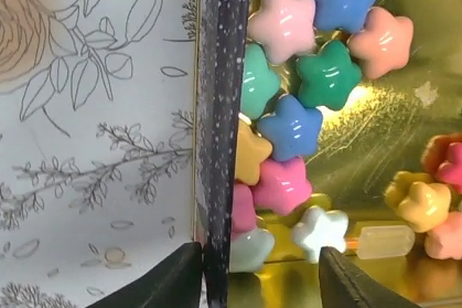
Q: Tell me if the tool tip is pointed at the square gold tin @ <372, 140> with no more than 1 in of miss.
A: No
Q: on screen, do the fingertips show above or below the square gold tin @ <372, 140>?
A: Below
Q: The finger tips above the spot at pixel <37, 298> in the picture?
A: Yes
